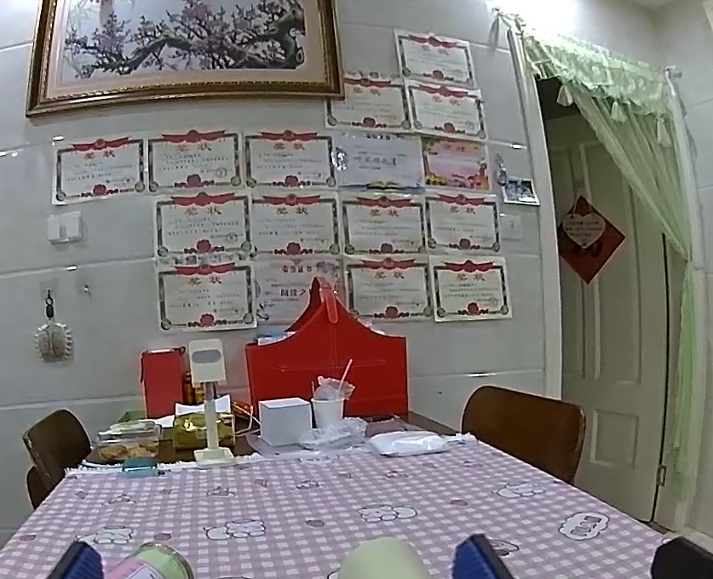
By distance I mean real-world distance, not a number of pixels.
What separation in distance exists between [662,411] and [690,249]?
0.739 m

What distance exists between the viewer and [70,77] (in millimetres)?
1342

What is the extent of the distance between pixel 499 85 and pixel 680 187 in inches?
36.74

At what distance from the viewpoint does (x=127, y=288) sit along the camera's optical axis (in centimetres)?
136.8

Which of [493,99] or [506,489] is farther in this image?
[493,99]

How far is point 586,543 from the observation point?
1.717 feet

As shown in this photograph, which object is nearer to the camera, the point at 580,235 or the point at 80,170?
the point at 80,170

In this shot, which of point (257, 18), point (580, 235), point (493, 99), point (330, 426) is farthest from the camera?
point (580, 235)

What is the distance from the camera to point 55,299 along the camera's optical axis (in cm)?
130.8

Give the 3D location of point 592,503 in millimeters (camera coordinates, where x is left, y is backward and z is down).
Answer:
(-342, -641, 277)

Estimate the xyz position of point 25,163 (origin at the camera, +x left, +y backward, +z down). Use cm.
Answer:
(94.2, -130.5, -42.7)

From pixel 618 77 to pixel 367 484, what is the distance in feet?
6.475

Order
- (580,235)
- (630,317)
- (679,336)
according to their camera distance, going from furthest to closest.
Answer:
(580,235) → (630,317) → (679,336)

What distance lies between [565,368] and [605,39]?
1592mm

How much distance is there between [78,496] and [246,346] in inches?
26.37

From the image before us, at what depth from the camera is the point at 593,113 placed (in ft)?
5.951

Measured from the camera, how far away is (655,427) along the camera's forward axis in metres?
2.109

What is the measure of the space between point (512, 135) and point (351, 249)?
734 millimetres

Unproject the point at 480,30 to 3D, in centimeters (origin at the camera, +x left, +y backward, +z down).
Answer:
(-48.0, -174.4, -97.4)

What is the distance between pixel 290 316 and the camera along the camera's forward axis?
1489 millimetres

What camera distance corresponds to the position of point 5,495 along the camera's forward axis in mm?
1213

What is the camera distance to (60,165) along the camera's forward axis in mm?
1333
